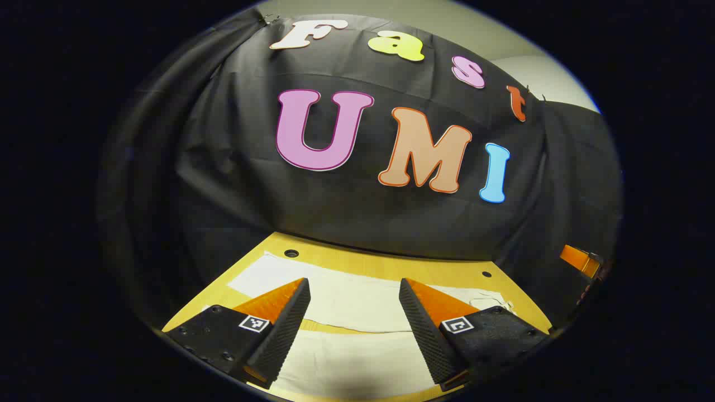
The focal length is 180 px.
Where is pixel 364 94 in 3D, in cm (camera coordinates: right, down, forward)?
(2.2, -38.4, 45.4)

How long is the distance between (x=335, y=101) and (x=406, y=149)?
0.280 metres

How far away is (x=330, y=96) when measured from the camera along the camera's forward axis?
459 mm

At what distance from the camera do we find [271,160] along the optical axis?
53.8 centimetres

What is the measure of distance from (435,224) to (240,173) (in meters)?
0.749

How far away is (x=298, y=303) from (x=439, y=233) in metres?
0.629

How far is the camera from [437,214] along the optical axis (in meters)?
0.591

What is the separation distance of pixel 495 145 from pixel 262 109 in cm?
84.2

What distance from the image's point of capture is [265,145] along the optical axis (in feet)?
1.698

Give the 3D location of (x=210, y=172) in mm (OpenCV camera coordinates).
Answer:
(-564, -139, 508)

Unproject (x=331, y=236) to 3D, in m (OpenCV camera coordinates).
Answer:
(-0.096, 0.137, 0.649)

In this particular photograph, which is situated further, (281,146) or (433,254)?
(433,254)

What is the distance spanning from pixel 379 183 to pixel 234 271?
1.752ft

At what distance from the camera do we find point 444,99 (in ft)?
1.435

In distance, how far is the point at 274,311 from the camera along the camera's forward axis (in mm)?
80

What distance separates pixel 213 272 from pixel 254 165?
0.544 metres

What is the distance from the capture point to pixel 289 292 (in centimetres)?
11.1

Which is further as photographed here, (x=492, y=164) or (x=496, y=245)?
(x=496, y=245)

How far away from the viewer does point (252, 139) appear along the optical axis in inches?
19.87

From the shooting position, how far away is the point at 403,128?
0.488m
